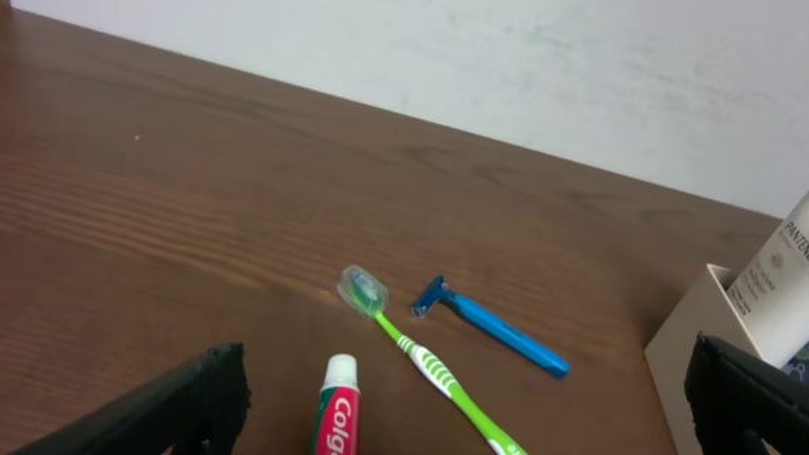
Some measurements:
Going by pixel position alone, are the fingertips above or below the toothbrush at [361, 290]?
below
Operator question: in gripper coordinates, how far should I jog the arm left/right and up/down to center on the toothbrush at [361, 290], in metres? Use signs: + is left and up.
(+0.066, -0.122)
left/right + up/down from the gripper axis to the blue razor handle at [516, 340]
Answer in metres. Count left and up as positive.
(-0.040, -0.155)
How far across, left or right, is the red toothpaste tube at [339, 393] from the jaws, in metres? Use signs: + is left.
+0.062
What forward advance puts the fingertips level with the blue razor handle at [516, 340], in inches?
6.8
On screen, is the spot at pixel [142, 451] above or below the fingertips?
below
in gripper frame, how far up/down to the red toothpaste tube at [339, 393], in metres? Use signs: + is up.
-0.123
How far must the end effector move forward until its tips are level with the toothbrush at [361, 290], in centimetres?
18.5
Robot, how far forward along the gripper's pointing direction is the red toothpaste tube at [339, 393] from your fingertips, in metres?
0.100
